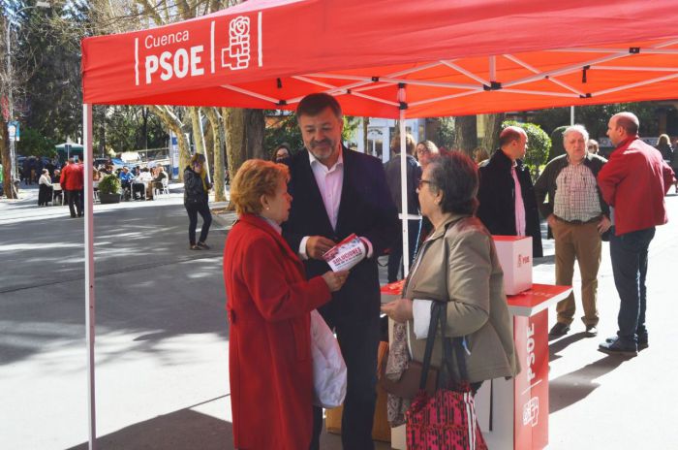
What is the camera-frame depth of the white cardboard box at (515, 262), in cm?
393.8
